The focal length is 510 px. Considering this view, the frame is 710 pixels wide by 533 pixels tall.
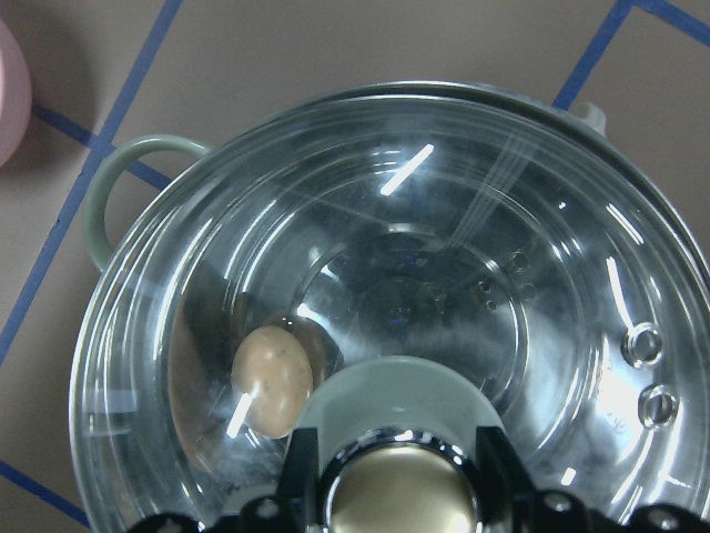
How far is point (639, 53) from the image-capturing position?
0.991 feet

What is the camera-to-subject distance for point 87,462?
0.191 m

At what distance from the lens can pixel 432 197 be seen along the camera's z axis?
256 millimetres

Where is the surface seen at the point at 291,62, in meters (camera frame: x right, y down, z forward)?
(-0.044, -0.125, 0.319)

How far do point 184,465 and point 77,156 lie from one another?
22.4 cm

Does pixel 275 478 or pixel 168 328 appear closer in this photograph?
pixel 168 328

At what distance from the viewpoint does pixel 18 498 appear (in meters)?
0.365

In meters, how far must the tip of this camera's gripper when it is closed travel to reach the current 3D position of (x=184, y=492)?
0.111

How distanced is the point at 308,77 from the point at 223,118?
0.060 meters

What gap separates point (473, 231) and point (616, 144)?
117mm

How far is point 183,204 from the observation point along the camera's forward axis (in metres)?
0.201

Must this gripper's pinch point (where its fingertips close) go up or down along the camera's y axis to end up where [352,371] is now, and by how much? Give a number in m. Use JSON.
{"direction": "up", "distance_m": 0.026}

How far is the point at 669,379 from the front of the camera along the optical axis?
21.0 centimetres

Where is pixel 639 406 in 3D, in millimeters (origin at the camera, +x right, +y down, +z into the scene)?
(120, 62, 221)

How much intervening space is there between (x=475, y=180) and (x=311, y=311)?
0.117m

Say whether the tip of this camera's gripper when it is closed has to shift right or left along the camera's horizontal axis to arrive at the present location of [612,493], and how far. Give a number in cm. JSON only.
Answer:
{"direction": "right", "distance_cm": 9.8}

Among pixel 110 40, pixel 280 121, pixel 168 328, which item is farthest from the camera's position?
pixel 110 40

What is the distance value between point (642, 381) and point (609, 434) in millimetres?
31

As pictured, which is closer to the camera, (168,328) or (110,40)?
(168,328)

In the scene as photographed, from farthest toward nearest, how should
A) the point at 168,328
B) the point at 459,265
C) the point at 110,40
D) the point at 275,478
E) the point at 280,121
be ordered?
1. the point at 110,40
2. the point at 459,265
3. the point at 275,478
4. the point at 168,328
5. the point at 280,121

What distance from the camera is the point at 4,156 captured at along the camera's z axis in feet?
0.993

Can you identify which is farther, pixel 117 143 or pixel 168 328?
pixel 117 143

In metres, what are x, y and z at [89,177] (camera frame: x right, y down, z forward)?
(-0.179, -0.057, 0.337)

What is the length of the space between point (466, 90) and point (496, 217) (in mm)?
90

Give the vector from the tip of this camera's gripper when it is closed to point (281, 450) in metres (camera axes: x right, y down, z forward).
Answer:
(-0.050, 0.032, 0.093)

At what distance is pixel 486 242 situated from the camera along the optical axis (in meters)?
0.269

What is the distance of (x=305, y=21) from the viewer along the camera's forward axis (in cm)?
31.6
